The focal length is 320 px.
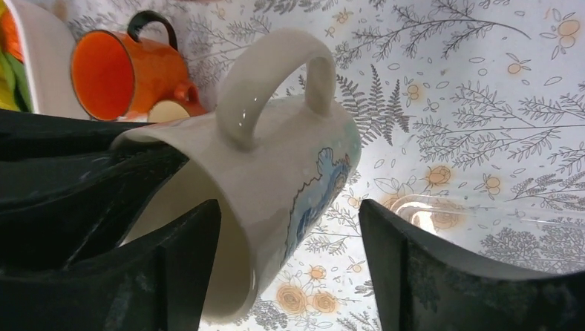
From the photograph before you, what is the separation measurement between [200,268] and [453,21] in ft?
0.908

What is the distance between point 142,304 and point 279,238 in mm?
59

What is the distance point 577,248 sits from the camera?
273mm

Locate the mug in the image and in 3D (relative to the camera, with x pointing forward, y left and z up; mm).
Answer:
(285, 164), at (139, 3, 0)

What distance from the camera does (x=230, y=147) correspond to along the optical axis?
0.123 meters

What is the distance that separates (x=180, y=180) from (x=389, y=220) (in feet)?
0.381

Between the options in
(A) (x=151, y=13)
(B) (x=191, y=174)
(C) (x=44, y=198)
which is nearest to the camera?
(C) (x=44, y=198)

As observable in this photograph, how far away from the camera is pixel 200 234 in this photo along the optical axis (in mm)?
122

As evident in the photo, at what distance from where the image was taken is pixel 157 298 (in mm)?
84

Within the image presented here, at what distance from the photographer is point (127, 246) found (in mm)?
90

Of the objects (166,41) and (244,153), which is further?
(166,41)

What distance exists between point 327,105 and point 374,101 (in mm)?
148

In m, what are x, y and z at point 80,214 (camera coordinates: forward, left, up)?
(0.128, 0.086, -0.020)

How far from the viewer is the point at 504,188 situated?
0.929 feet

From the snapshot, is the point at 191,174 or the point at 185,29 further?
the point at 185,29

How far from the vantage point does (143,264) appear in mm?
77

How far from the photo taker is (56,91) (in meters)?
0.385

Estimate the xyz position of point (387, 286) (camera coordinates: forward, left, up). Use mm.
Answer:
(112, -33, -42)
